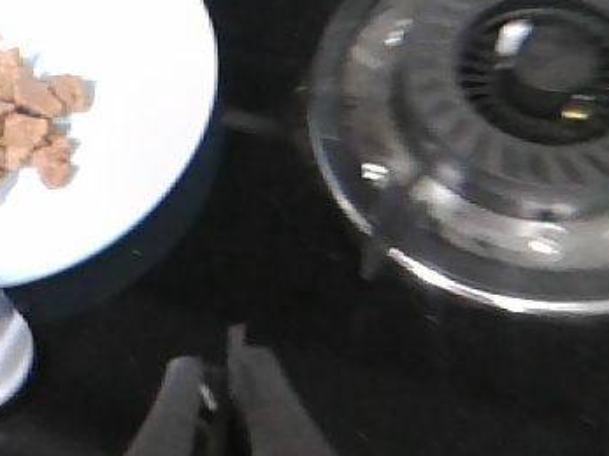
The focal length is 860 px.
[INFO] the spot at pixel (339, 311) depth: 33.0 cm
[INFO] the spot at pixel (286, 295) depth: 33.2 cm
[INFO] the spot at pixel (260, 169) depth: 35.5 cm
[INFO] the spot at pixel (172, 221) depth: 34.4 cm
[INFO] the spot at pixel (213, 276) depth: 33.5 cm
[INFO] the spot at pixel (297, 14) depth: 38.9 cm
